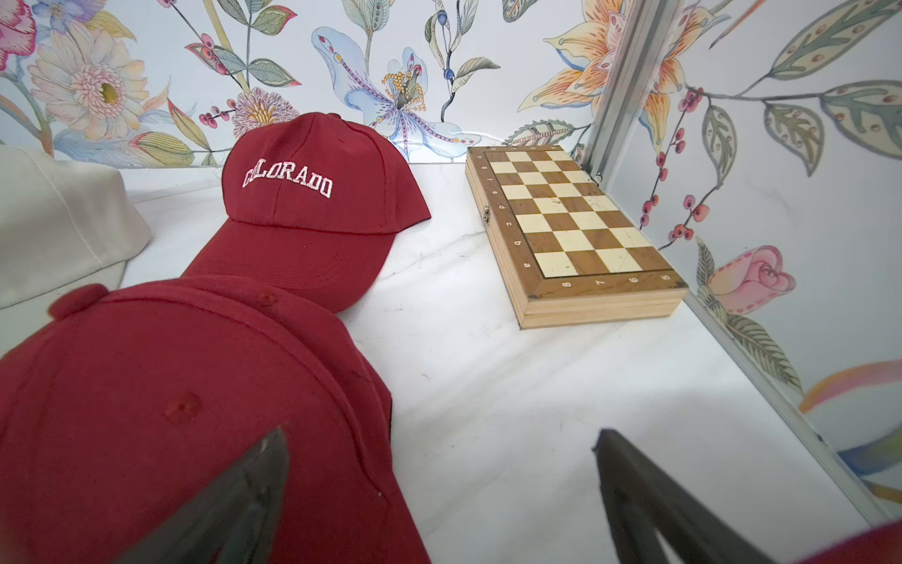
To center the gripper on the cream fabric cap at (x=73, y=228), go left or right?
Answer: left
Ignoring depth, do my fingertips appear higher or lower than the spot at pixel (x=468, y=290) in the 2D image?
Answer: lower
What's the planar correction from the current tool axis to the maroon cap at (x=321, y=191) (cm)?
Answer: left 10 centimetres; up 3 centimetres
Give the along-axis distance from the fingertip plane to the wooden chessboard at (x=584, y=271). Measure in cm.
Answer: 15 centimetres
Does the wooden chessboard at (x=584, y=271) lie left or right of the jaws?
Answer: right
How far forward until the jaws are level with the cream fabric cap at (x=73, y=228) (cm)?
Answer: 16 centimetres
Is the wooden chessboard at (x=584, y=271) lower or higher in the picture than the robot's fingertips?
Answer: higher
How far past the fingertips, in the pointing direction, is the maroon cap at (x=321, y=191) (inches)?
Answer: 8 inches
